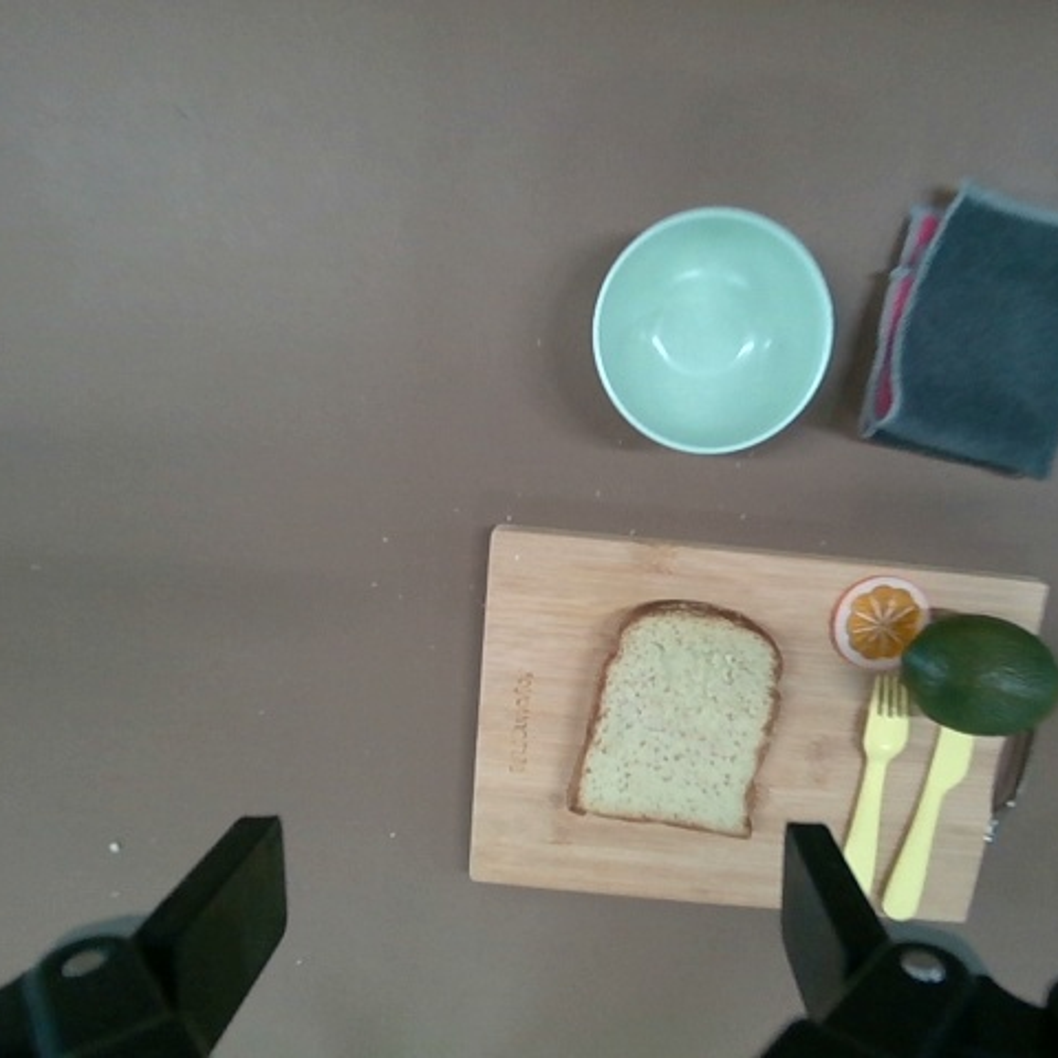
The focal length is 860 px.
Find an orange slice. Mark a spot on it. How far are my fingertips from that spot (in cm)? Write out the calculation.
Where the fingertips would meet: pixel (541, 843), depth ~ 16.4 cm
Orange slice: pixel (880, 616), depth ~ 50.0 cm
Ahead = object depth - fingertip depth = 50.0 - 16.4 = 33.6 cm
Right of the fingertips ~ 17.6 cm
Down from the fingertips ~ -1.1 cm
Straight-line distance = sqrt(ahead**2 + right**2 + down**2) = sqrt(33.6**2 + 17.6**2 + (-1.1)**2) = 37.9 cm
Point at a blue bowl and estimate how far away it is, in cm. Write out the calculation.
Position in the image: (713, 318)
Edges: (713, 208), (713, 452)
Apparent size = 452 - 208 = 244 px
Physical size ~ 12.2 cm
Depth = focal length * physical size / apparent size = 860 * 12.2 / 244 = 43.0 cm
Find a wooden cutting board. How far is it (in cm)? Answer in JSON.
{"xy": [560, 589], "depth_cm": 50.3}
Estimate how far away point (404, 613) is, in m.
0.523
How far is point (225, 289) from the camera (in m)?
0.476
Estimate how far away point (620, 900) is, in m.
0.571
